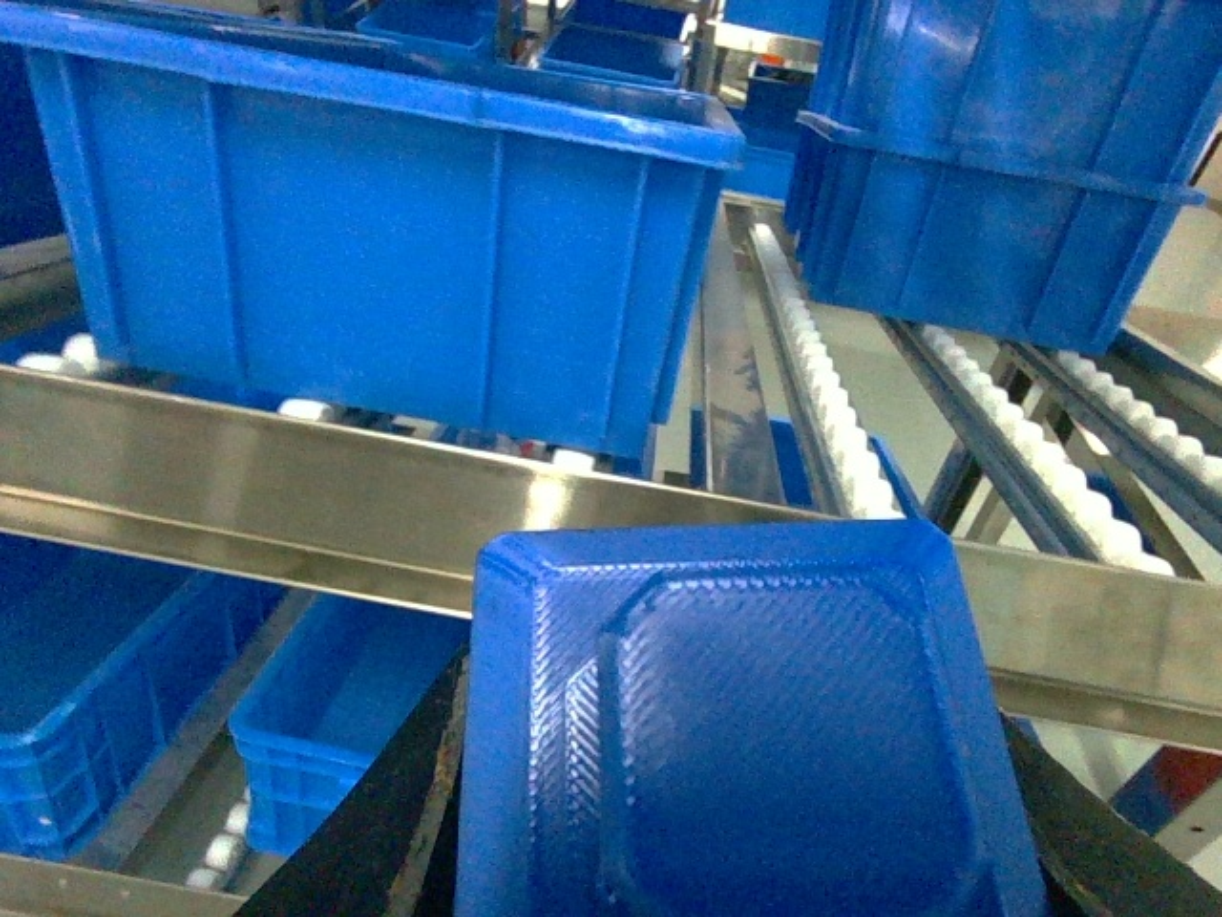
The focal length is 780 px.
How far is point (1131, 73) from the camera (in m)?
0.681
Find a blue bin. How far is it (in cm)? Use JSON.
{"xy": [707, 705], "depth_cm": 6.4}
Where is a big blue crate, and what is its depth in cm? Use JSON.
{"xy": [396, 234], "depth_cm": 36.6}
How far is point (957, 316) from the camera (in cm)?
80.2
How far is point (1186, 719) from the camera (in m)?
0.409
